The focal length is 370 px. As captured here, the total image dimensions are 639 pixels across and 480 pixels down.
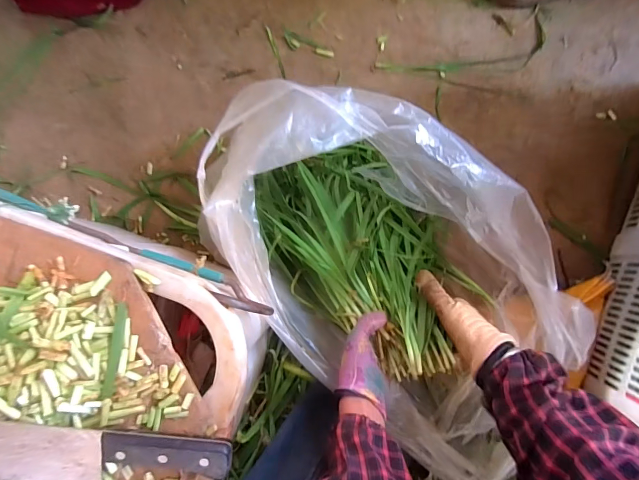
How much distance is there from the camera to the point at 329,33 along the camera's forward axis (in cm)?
68.3

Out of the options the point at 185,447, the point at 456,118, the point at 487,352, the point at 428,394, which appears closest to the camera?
the point at 185,447

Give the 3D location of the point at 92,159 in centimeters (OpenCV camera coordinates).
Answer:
(-45.3, -16.1, 74.9)

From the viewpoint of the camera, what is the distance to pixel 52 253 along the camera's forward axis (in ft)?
1.08

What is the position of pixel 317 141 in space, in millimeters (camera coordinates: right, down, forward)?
(-3, -117, 445)

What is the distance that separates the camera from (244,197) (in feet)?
1.78

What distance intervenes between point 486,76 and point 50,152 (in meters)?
0.85

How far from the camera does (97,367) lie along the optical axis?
1.000 feet

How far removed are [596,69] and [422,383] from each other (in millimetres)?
591

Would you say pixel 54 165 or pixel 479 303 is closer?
pixel 479 303

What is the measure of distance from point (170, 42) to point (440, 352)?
72.4cm

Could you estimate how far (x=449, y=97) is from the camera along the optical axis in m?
0.66

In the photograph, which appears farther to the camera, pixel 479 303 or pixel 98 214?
pixel 98 214

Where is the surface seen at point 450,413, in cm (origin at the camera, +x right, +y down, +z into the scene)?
(18.9, 25.0, 54.2)

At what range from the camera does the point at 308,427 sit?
1.618 ft

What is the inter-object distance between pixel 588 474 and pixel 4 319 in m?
0.49

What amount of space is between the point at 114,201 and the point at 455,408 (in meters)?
0.70

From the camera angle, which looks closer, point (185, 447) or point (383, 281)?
point (185, 447)

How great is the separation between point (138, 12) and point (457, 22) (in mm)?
608

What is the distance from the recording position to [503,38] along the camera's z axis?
0.65 metres

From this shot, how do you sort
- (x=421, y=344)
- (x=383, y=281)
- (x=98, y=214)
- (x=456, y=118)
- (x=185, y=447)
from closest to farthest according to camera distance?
(x=185, y=447) < (x=421, y=344) < (x=383, y=281) < (x=456, y=118) < (x=98, y=214)

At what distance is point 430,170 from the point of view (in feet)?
1.50

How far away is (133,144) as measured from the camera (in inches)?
28.63
